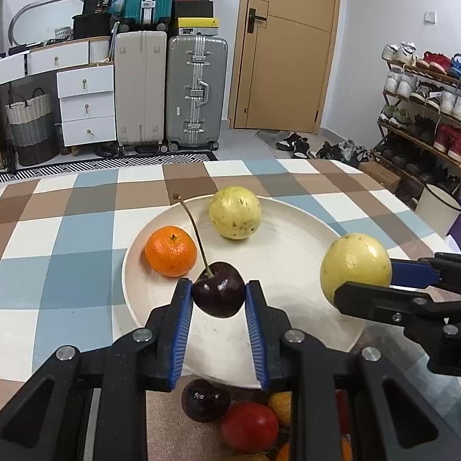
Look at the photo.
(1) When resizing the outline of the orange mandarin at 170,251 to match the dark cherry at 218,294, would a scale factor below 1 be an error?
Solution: No
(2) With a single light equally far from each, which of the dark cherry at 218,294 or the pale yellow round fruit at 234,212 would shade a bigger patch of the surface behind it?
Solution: The pale yellow round fruit
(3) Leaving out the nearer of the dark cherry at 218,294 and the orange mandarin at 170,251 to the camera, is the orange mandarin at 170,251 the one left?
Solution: Yes
